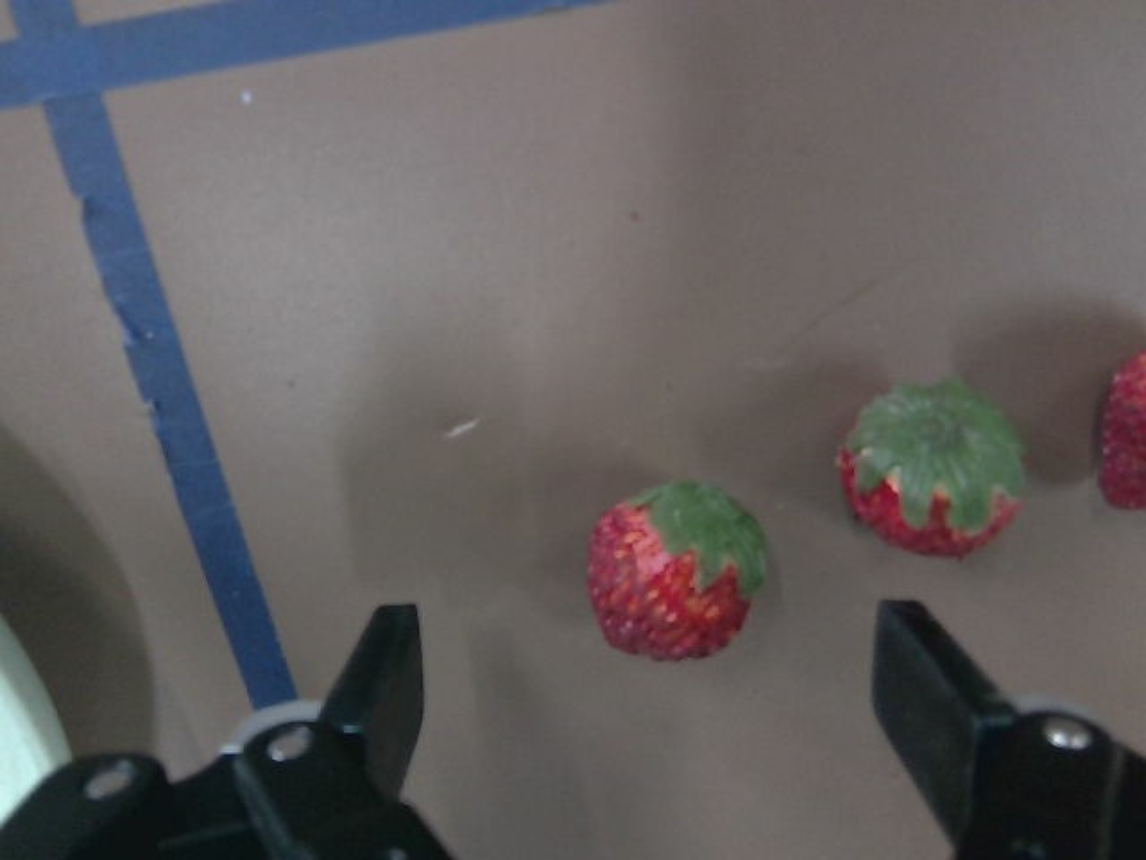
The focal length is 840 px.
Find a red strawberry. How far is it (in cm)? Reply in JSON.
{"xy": [677, 550], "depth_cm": 14.4}
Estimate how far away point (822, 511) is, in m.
0.172
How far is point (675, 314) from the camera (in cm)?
15.6
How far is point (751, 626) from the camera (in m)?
0.179
